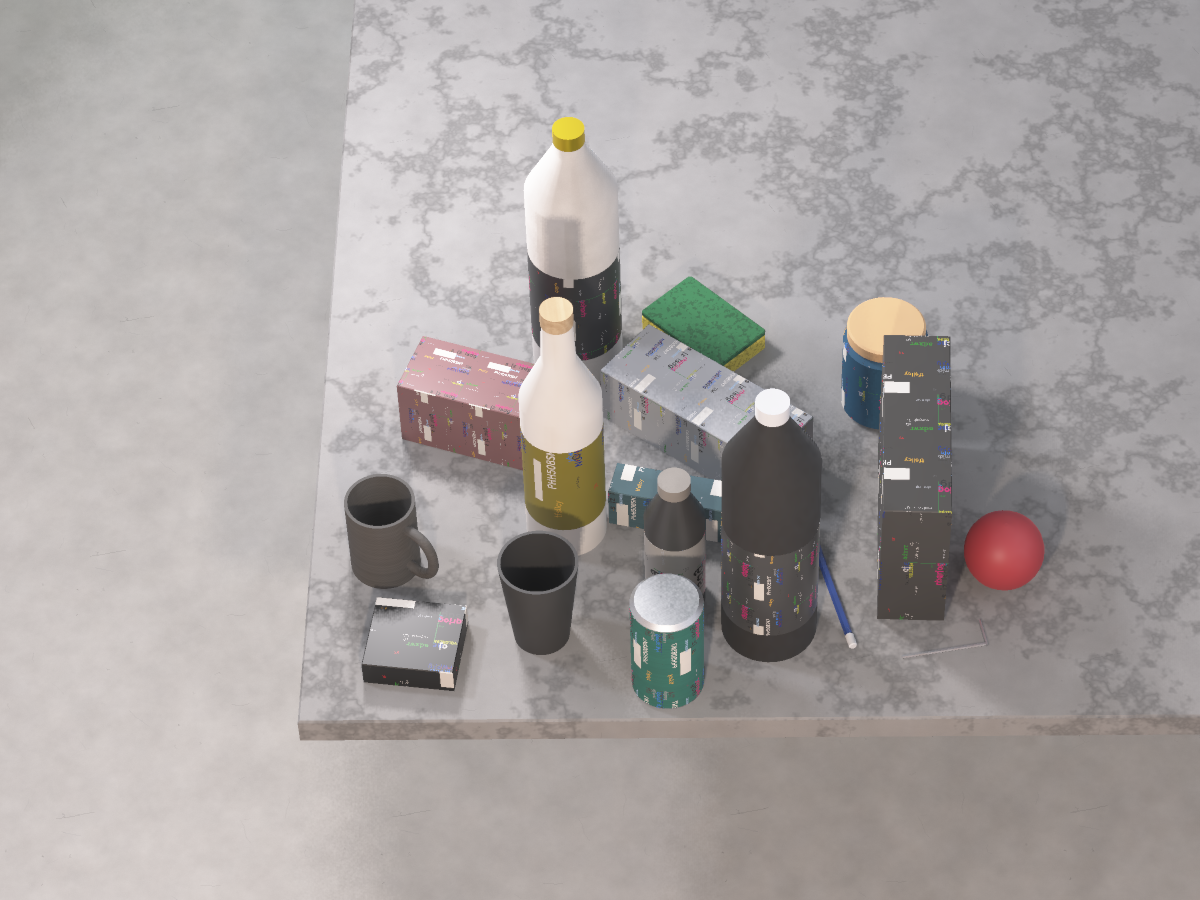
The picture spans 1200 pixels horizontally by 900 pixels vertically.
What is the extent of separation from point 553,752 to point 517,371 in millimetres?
728

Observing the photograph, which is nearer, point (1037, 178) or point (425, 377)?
point (425, 377)

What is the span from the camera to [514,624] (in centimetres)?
333.1

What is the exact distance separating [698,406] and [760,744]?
2.386 ft

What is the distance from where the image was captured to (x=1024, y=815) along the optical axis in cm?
400.4

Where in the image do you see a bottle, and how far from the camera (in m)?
(563, 437), 3.296 m

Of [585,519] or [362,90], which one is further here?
[362,90]

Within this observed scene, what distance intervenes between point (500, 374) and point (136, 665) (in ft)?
2.885

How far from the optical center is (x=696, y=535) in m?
3.297

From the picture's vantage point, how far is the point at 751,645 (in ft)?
10.917

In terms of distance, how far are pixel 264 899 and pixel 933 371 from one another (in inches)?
41.68

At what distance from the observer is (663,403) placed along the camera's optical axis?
345.8 centimetres

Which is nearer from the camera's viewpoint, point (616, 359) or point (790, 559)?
point (790, 559)

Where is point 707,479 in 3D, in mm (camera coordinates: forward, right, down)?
(3423, 101, 28)

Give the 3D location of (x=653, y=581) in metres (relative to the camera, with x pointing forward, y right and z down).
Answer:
(3.250, 0.048, 0.117)

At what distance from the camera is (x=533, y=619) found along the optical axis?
330.2cm

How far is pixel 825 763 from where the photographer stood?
4.056m

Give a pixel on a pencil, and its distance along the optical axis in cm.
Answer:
(836,600), 337.6 cm

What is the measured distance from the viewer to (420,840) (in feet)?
13.131
